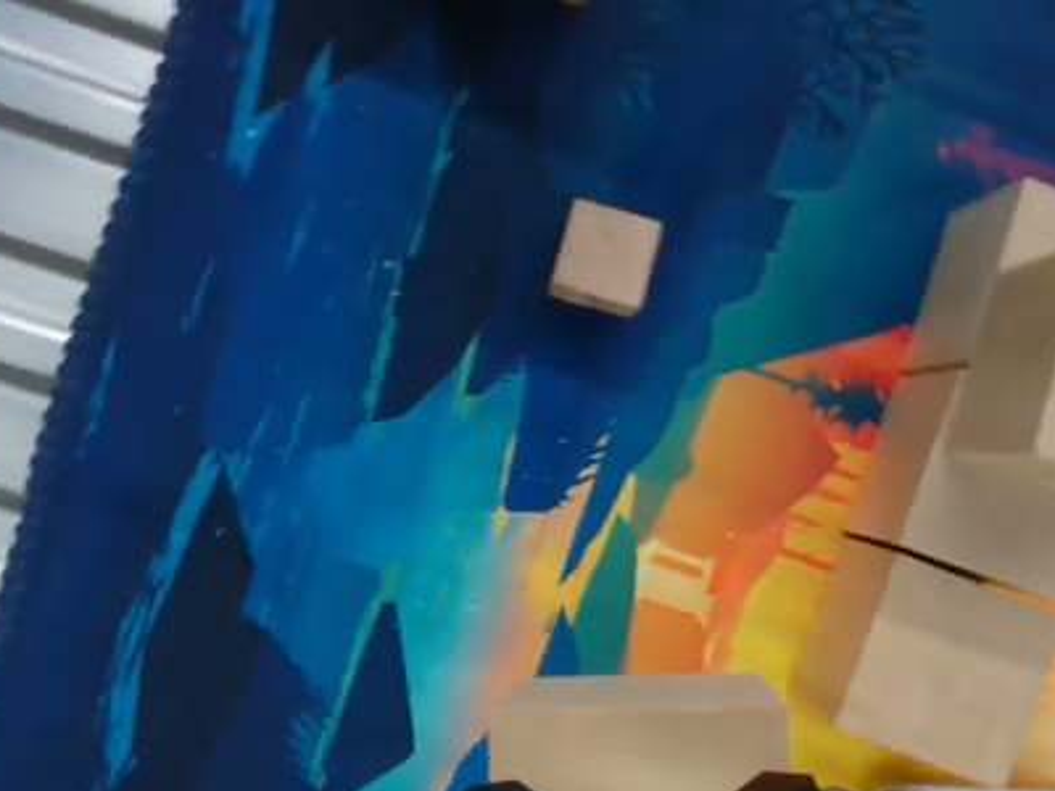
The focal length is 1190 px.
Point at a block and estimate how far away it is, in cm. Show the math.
Pixel: (613, 238)
Edge pixels: (593, 306), (620, 212)
Span in the image = sqrt((620 - 593)^2 + (306 - 212)^2) = 98 px
True span: about 3.2 cm
Distance = focal length * true span / span in the image = 1190 * 3.2 / 98 = 38.9 cm
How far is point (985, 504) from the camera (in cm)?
37.5
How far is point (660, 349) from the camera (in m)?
0.42
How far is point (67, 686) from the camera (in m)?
0.40
